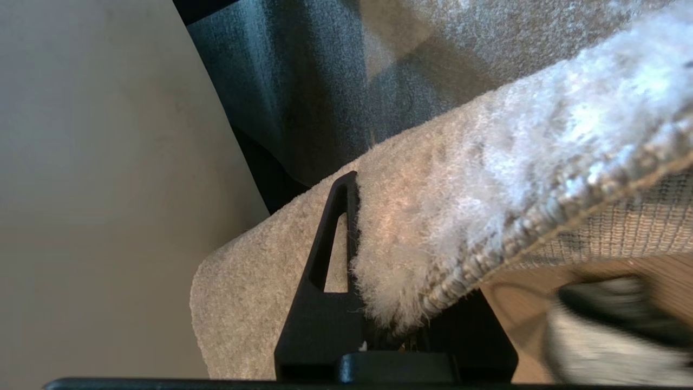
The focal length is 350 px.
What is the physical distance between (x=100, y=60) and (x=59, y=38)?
0.057ft

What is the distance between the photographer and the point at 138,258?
0.228 meters

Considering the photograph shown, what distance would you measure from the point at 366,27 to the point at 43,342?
11.88 inches

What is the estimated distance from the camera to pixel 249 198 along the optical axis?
0.287 metres

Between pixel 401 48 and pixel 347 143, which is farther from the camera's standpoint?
pixel 347 143

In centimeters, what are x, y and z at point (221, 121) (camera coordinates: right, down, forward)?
(-8.8, -5.3, 24.1)

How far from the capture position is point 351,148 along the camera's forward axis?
1.330 ft

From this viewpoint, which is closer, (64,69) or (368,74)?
(64,69)

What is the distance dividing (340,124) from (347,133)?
0.012 metres

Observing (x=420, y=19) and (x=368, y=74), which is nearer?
(x=420, y=19)

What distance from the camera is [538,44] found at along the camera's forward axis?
0.195 metres

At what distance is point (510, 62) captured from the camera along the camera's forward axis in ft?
0.694

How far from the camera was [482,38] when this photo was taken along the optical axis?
0.215m

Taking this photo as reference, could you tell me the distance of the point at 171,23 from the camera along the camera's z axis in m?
0.196

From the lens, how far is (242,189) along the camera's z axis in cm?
27.8

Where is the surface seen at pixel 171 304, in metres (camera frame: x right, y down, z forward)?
(-0.131, 0.080, 0.258)

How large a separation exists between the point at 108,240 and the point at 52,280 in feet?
0.109

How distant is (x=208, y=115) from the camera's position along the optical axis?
23.1 cm

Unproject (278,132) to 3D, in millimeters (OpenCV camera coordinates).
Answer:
(-106, -97, 526)

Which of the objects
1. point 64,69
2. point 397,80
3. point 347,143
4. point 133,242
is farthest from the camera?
point 347,143

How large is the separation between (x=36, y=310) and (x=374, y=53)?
0.931 ft

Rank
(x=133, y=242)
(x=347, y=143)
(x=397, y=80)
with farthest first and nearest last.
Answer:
1. (x=347, y=143)
2. (x=397, y=80)
3. (x=133, y=242)

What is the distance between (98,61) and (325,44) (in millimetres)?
201
